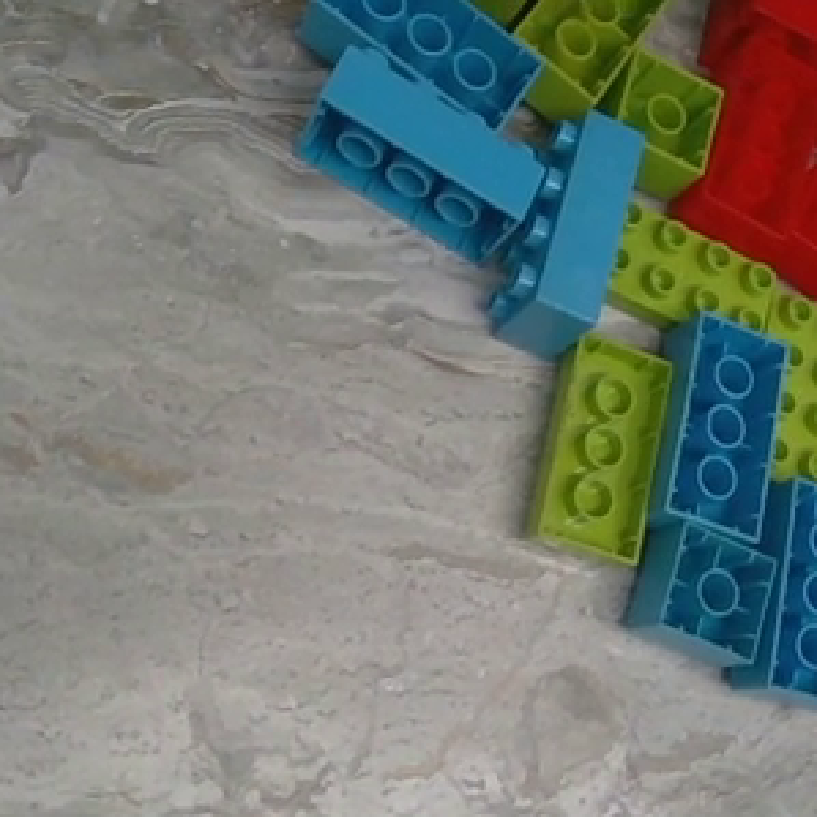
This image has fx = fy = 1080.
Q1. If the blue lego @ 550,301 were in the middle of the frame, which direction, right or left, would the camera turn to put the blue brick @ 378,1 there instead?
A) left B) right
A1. A) left

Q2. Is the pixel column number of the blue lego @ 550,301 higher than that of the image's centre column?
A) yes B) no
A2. A) yes

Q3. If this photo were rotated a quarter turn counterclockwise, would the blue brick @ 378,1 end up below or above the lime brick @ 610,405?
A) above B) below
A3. B) below

